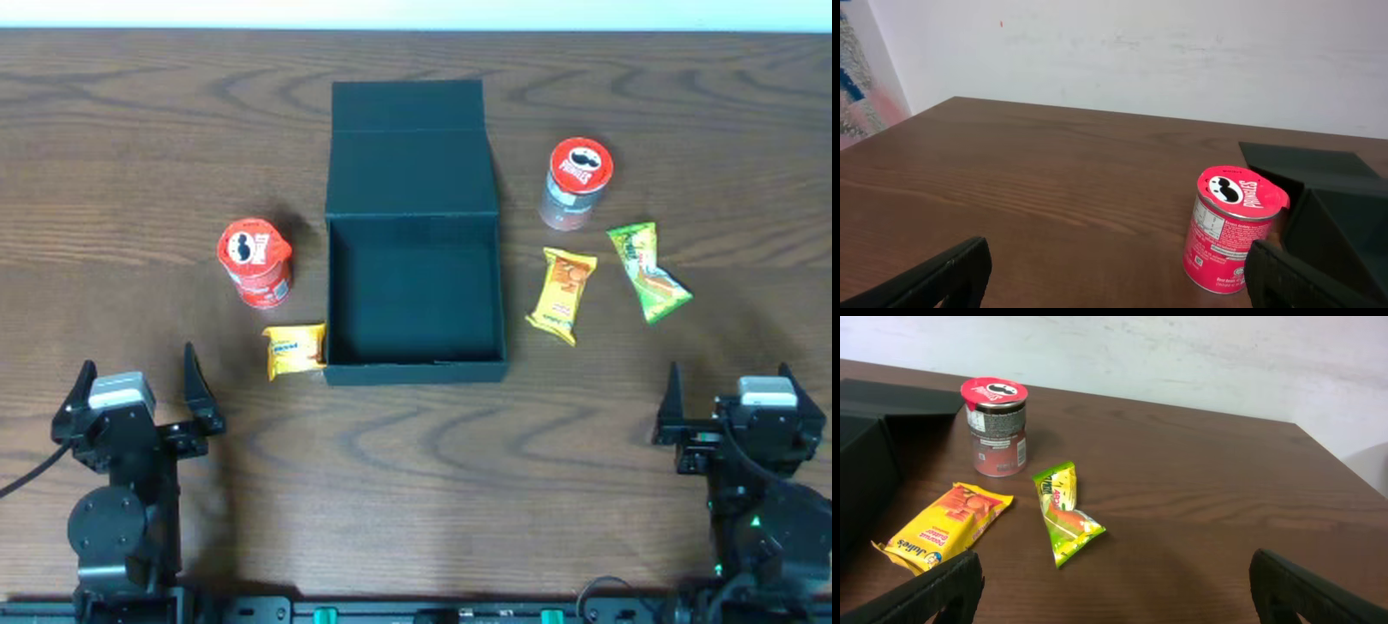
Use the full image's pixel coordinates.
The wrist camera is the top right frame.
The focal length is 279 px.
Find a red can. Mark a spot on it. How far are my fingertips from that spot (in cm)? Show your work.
Where the fingertips would meet: pixel (1113, 252), depth ≈ 9.5 cm
Red can: pixel (1229, 230), depth ≈ 22.4 cm
Forward = object depth - fingertip depth = 22.4 - 9.5 = 12.9 cm
Right of the fingertips ≈ 9.3 cm
Down from the fingertips ≈ 2.8 cm
Total distance = √(forward² + right² + down²) = √(12.9² + 9.3² + 2.8²) = 16.1 cm
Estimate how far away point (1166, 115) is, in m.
0.630
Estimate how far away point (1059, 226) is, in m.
0.331
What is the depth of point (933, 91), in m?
0.739
